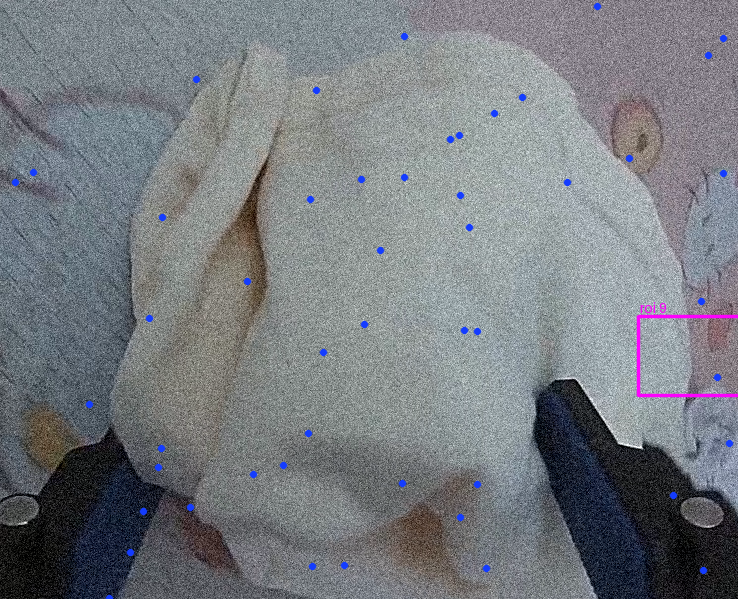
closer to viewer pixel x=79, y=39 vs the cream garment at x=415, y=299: cream garment at x=415, y=299
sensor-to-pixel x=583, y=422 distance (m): 0.095
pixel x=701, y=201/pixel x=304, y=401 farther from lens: pixel x=701, y=201
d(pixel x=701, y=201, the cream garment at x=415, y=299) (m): 0.484
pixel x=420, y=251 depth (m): 0.094
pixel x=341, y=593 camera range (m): 0.113
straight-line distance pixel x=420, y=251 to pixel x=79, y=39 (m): 0.110
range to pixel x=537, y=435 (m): 0.103
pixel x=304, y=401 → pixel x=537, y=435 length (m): 0.043
